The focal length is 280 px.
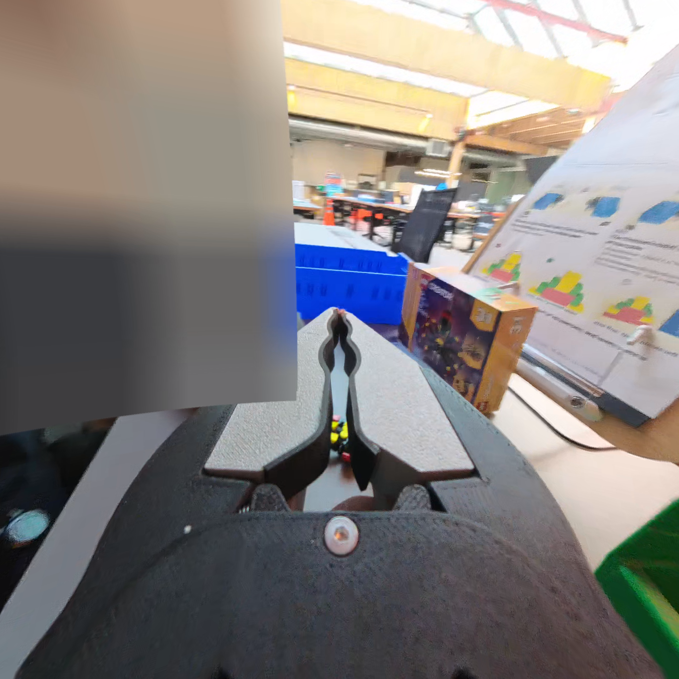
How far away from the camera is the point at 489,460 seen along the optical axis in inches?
2.63

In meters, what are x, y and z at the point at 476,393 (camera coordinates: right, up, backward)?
(0.159, -0.062, -0.329)

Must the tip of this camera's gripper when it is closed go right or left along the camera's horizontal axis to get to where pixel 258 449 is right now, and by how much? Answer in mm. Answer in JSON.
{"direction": "left", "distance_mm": 19}

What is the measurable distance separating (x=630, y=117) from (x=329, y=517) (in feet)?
1.91

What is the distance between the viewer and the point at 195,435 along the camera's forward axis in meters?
0.07

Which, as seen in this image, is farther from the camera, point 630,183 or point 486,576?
point 630,183

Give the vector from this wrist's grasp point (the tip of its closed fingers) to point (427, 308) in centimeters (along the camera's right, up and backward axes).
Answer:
(12.5, 3.0, -25.3)

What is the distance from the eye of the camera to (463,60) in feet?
14.38

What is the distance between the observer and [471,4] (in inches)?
176.00

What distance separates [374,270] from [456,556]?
0.69 m

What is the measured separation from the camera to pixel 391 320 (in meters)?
0.56

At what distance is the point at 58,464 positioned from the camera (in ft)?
1.10

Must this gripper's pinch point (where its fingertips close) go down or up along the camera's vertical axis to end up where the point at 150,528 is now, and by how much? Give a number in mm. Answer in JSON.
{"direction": "down", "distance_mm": 50}

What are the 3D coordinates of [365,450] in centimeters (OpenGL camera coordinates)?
(0.6, -2.8, -7.1)

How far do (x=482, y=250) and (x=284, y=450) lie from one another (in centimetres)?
48.2

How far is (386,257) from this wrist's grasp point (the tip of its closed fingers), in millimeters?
582

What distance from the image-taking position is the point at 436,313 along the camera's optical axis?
0.39 meters

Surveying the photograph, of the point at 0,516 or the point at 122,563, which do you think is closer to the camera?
the point at 122,563

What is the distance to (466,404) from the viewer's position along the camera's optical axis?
0.268 ft

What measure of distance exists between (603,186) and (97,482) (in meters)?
0.60

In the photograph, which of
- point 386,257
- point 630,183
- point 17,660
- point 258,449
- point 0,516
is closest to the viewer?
point 258,449

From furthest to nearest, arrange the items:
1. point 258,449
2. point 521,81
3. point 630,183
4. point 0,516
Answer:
point 521,81 → point 630,183 → point 0,516 → point 258,449

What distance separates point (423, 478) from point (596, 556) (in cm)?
27.2

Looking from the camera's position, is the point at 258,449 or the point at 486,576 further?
the point at 258,449

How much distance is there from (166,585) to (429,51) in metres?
6.18

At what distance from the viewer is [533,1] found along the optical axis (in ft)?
14.46

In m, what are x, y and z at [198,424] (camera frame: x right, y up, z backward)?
(-0.037, -0.022, -0.075)
